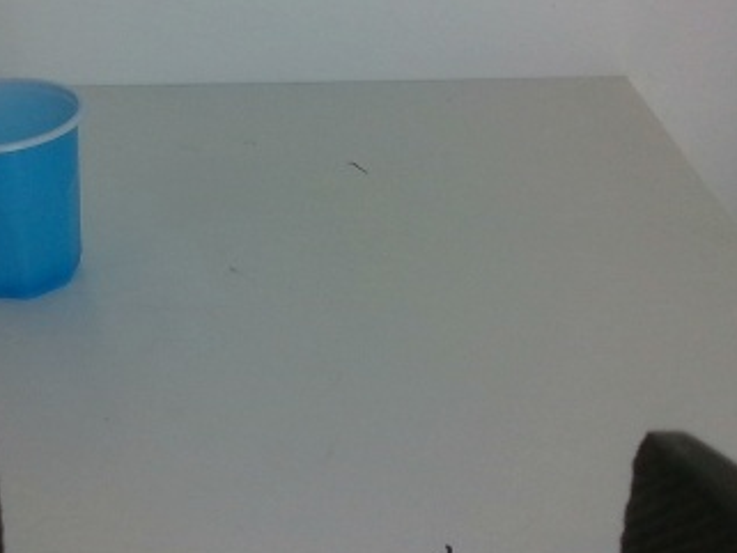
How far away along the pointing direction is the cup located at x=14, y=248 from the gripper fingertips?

298 millimeters

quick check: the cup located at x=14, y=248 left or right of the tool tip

left

